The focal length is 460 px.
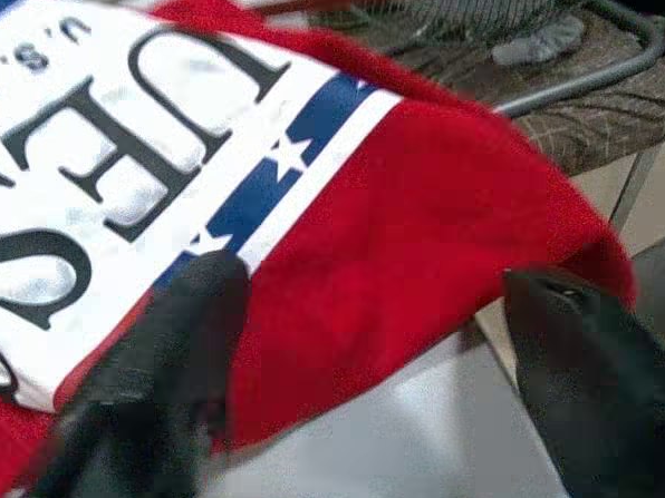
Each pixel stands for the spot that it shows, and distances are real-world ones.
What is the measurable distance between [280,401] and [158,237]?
0.050 metres

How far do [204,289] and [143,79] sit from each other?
6.8 centimetres

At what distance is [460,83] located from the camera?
0.654 m

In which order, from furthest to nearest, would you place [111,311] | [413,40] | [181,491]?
[413,40] → [111,311] → [181,491]

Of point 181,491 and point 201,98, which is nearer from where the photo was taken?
point 181,491

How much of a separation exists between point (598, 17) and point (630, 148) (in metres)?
0.196

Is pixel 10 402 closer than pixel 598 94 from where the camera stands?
Yes

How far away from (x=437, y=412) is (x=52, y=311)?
0.095 meters

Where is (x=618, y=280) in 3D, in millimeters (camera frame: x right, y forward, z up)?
(83, 130, -9)

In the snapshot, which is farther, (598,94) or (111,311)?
(598,94)

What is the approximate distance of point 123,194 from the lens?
0.110 metres

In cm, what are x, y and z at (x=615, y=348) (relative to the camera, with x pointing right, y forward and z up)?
(4.1, 6.5, -1.4)

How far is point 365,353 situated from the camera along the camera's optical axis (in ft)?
0.382

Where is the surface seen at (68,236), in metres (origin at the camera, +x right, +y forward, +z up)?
(-0.061, 0.105, 0.003)

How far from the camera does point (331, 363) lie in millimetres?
113

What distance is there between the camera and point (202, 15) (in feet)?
0.440

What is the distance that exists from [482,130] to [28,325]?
119mm

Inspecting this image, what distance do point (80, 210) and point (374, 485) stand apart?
96mm

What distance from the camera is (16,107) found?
0.364ft

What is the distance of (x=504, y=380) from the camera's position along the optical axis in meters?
0.115

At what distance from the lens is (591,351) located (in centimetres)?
6.8

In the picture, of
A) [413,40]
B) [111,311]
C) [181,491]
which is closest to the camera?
[181,491]

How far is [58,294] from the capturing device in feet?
0.337
